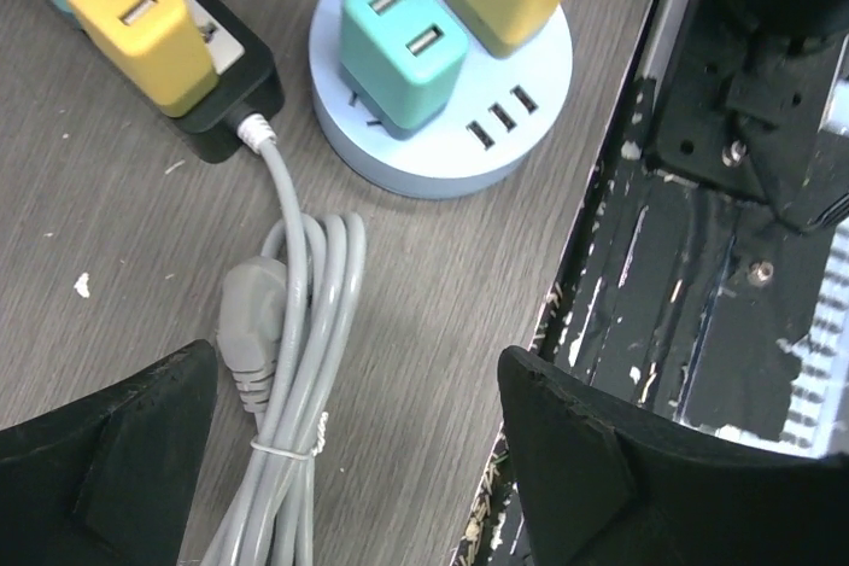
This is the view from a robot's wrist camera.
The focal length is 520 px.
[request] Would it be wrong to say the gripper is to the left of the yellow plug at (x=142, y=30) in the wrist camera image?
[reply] Yes
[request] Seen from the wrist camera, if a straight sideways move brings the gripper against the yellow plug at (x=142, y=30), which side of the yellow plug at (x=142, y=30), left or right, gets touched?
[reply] Right
